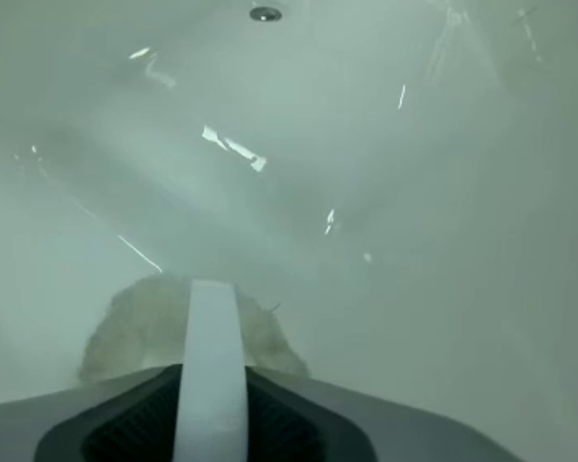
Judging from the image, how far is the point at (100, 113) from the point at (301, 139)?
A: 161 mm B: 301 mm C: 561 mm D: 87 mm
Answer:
B: 301 mm
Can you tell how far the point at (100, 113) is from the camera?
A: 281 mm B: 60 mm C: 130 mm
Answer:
A: 281 mm
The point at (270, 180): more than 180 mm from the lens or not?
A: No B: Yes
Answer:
B: Yes
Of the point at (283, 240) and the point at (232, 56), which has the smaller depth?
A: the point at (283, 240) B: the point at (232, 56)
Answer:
A: the point at (283, 240)
